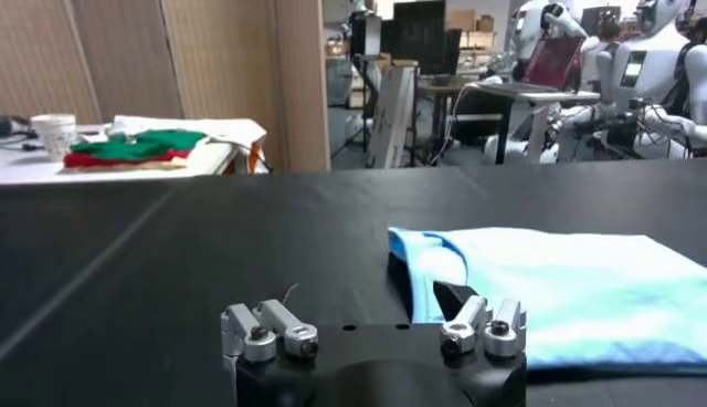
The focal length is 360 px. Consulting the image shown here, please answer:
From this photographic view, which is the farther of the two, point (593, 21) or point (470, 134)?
point (593, 21)

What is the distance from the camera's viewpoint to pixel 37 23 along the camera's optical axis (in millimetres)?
1600

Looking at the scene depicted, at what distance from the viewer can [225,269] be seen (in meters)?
0.407

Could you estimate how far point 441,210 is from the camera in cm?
53.1

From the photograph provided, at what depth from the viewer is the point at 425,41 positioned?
7.036 feet

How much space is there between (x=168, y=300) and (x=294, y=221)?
192 millimetres

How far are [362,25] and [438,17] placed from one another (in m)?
1.043

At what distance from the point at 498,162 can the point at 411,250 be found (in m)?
2.412

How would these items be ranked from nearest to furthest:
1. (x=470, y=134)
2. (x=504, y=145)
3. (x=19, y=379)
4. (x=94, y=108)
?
1. (x=19, y=379)
2. (x=94, y=108)
3. (x=504, y=145)
4. (x=470, y=134)

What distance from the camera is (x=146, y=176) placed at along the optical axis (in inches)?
27.08

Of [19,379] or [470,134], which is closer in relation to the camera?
[19,379]

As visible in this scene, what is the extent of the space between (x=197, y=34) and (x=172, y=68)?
0.184 meters

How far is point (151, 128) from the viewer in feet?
2.838

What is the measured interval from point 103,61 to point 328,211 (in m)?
1.801

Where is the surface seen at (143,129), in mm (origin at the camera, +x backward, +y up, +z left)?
(-841, 174, 493)

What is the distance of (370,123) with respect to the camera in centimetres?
388.9

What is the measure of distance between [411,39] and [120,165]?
1913mm

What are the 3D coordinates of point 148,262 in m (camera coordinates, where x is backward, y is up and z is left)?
(-0.421, -0.067, 0.240)

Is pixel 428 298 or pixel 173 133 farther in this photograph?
pixel 173 133

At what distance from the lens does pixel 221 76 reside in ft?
5.683

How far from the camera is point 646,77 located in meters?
1.690

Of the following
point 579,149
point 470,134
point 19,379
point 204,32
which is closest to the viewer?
point 19,379

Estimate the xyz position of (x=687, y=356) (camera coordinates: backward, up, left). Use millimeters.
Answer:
(-260, -109, -241)
